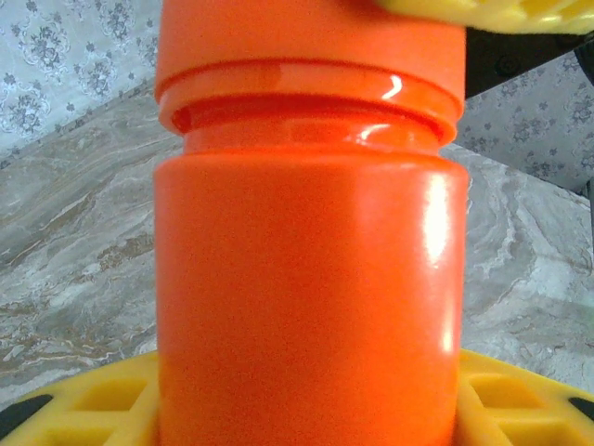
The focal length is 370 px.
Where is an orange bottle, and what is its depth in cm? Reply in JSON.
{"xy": [305, 278], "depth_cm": 4.9}
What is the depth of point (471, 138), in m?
0.676
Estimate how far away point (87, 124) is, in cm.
51.1
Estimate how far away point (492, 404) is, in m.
0.069
